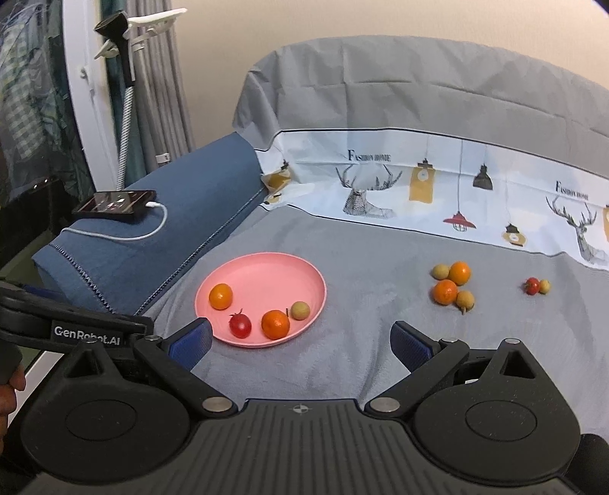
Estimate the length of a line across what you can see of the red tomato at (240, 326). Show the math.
True size ≈ 3.4 cm
Edges: (234, 314), (246, 337)
Size in the image = √((246 - 234)² + (337 - 314)²) = 26 px
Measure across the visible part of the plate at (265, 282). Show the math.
True size ≈ 19.2 cm
Edges: (196, 313), (325, 286)
Size in the image = √((325 - 196)² + (313 - 286)²) = 132 px
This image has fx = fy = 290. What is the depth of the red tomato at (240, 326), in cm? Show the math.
Depth = focal length × true size / size in the image = 290 × 3.4 / 26 = 37.9 cm
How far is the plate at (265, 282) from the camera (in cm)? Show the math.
Depth = focal length × true size / size in the image = 290 × 19.2 / 132 = 42.2 cm
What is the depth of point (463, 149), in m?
0.583
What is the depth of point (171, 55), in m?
0.809
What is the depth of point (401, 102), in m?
0.579
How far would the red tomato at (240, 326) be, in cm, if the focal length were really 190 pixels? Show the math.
Depth = focal length × true size / size in the image = 190 × 3.4 / 26 = 24.8 cm
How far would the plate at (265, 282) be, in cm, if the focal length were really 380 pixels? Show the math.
Depth = focal length × true size / size in the image = 380 × 19.2 / 132 = 55.3 cm
